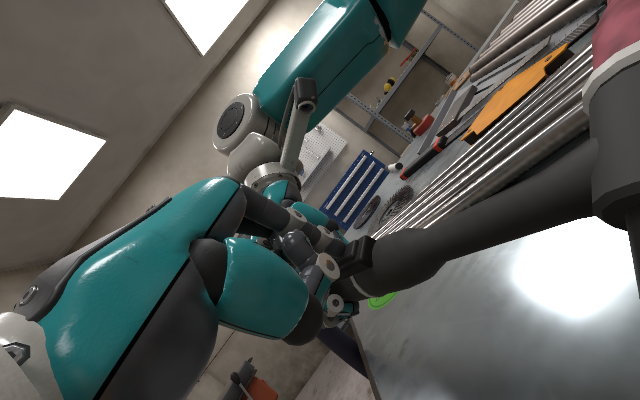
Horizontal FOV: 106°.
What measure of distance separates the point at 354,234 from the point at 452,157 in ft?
0.930

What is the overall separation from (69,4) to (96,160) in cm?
120.6

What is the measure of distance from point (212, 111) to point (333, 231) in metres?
2.893

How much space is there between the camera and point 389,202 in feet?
1.374

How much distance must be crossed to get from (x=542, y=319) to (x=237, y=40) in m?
3.293

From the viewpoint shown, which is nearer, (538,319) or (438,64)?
(538,319)

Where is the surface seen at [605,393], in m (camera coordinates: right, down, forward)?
(0.085, 0.058, 0.072)

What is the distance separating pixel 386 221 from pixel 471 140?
149mm

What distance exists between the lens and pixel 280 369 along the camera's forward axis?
2.487 m

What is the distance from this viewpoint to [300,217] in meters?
0.101

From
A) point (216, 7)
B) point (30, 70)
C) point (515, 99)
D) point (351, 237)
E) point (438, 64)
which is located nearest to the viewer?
point (515, 99)

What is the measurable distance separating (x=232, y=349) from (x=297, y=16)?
3.657 m

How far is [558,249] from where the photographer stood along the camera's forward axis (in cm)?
11.3

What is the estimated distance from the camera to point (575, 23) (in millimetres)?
245

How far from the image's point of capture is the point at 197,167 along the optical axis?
2.577m

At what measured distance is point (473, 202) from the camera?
7.43 inches

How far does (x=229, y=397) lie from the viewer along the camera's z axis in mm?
978

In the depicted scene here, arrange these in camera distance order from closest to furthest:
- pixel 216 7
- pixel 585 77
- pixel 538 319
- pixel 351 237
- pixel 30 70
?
pixel 538 319, pixel 585 77, pixel 351 237, pixel 30 70, pixel 216 7

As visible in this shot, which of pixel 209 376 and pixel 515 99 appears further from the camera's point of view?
pixel 209 376

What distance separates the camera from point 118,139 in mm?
2177

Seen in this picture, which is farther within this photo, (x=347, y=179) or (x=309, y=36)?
(x=347, y=179)

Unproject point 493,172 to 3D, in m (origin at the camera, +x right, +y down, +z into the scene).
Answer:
(0.126, -0.020, 0.176)

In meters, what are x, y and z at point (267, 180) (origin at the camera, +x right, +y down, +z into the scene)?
(-0.038, -0.014, 0.175)
